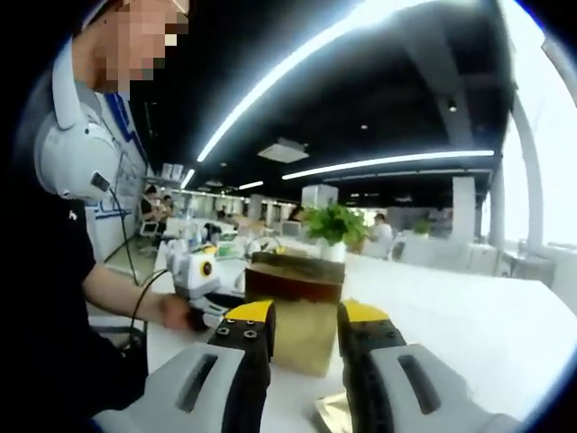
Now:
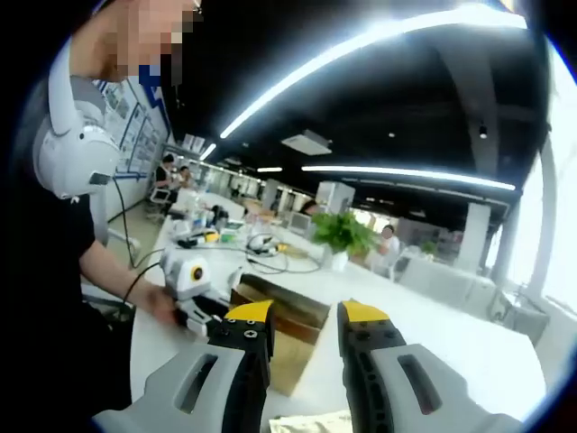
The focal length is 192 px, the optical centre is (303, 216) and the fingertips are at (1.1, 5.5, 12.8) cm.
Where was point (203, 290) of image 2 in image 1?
[213, 288]
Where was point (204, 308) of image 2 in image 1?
[218, 302]
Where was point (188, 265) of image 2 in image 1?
[197, 260]
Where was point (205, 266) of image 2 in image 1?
[212, 261]
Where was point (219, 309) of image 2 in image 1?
[234, 301]
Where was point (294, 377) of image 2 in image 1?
[323, 357]
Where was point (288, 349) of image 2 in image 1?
[311, 327]
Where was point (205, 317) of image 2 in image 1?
[221, 310]
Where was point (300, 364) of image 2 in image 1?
[326, 343]
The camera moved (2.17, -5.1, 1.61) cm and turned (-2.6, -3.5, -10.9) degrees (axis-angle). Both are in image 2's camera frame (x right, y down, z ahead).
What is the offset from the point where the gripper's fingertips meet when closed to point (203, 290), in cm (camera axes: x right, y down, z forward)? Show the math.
Same point in image 1: (213, 288)
Lens distortion: too large to triangulate
Estimated depth ≈ 28.1 cm
Right of the camera ≈ -17.4 cm
Down from the camera ≈ 12.8 cm
From the fingertips = (right, down, depth) - fingertips = (-17.4, 12.8, 28.1) - (1.1, 5.5, 12.8) = (-18.5, 7.3, 15.3) cm
Between the fingers? no
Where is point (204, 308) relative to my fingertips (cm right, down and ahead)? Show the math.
Same point in image 1: (218, 302)
Lens distortion: too large to triangulate
Estimated depth ≈ 25.1 cm
Right of the camera ≈ -15.9 cm
Down from the camera ≈ 14.8 cm
From the fingertips = (right, down, depth) - fingertips = (-15.9, 14.8, 25.1) - (1.1, 5.5, 12.8) = (-17.0, 9.3, 12.3) cm
Between the fingers? no
